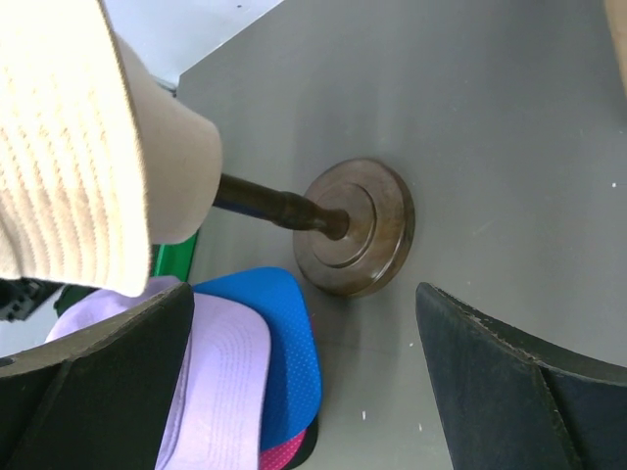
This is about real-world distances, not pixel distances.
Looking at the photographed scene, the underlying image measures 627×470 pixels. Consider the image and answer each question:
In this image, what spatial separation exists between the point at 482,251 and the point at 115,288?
0.920ft

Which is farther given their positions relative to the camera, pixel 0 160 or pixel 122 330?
pixel 0 160

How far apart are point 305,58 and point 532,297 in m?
0.43

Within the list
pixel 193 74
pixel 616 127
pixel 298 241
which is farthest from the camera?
pixel 193 74

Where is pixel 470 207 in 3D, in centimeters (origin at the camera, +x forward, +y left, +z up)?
(34.1, -14.0, 2.8)

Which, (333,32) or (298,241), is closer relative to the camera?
(298,241)

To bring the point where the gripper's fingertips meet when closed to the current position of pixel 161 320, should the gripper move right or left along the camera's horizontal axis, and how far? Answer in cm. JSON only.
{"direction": "left", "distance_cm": 4.2}

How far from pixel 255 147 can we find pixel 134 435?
532 mm

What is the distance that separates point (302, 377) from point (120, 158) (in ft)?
0.73

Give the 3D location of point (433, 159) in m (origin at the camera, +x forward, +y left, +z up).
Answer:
(0.375, -0.118, 0.078)

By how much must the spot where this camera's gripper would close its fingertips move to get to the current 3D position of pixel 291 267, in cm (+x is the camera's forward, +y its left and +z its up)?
(34.1, 2.4, -1.7)

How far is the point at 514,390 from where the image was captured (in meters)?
0.08

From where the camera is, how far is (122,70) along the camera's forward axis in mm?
128

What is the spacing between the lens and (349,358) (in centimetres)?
40.5

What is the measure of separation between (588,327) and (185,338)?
27.4cm

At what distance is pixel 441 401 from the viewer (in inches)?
4.78

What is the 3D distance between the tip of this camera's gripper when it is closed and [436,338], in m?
0.05

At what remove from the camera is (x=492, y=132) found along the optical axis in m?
0.34

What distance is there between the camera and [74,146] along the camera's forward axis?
13.7 cm

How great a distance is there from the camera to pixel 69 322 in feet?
1.06

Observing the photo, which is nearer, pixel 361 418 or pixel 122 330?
pixel 122 330

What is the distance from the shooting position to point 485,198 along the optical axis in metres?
0.33

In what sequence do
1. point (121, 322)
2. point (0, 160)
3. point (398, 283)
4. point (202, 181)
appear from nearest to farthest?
point (121, 322) → point (0, 160) → point (202, 181) → point (398, 283)

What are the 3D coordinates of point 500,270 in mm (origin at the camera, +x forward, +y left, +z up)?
(315, -154, -27)

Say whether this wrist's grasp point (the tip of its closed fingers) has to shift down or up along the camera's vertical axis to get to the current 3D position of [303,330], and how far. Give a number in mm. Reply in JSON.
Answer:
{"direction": "down", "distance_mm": 54}

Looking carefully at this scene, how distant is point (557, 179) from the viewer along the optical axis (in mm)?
296

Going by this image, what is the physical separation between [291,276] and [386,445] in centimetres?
18.4
